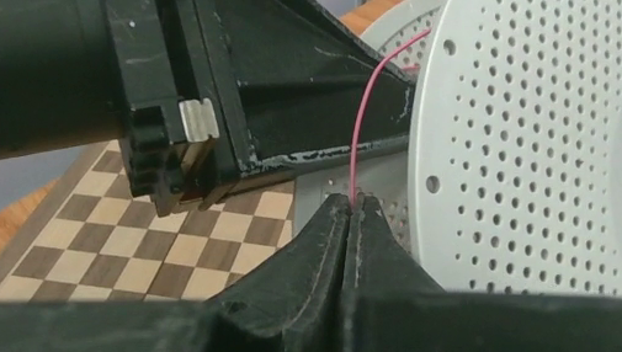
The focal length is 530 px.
Question: Need to know if the spot at (x=205, y=240) is further from the camera than the spot at (x=558, y=148). Format: JSON
Answer: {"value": true}

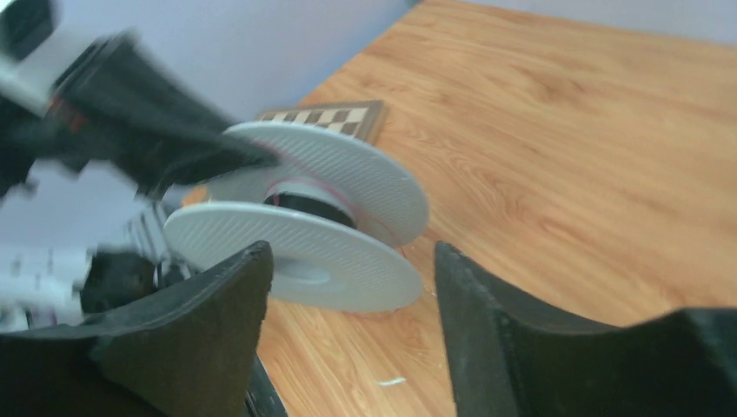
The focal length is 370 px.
Question: Need to know if the spot at (x=507, y=32) is further from the camera than the spot at (x=330, y=61). Format: JSON
Answer: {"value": false}

